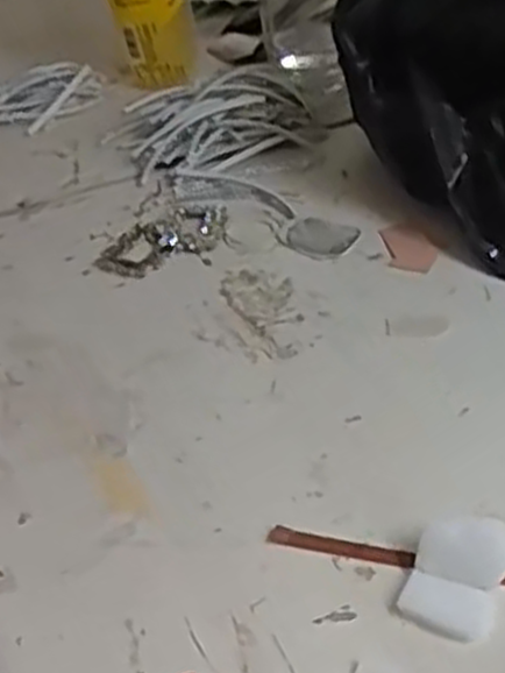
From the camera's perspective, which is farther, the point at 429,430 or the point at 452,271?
the point at 452,271

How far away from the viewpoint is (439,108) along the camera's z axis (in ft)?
2.01

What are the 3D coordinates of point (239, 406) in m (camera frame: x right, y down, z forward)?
(-0.007, 0.041, 0.549)

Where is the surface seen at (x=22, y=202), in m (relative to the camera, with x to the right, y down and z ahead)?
(-0.172, -0.100, 0.747)

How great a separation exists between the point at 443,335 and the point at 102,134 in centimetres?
36.3

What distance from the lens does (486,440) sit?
0.50 meters

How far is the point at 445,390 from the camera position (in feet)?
1.76

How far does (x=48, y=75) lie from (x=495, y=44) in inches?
15.99

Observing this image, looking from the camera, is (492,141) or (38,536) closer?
(38,536)

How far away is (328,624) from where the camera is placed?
1.408 ft

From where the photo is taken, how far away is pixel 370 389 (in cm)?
54.6

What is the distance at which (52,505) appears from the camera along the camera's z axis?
0.51 m

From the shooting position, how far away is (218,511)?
1.604 feet

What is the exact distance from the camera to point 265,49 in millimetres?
857

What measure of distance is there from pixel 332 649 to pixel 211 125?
0.46 m

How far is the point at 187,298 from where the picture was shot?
62.7cm

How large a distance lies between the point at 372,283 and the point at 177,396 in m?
0.15

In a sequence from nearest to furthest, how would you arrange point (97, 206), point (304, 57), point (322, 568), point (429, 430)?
point (322, 568) → point (429, 430) → point (97, 206) → point (304, 57)

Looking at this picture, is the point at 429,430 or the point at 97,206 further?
the point at 97,206

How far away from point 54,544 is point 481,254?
333 mm

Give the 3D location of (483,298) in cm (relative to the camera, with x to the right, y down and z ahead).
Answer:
(15.0, -2.4, 60.1)

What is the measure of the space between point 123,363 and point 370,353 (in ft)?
0.50

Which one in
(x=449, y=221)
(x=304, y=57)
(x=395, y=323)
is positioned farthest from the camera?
(x=304, y=57)
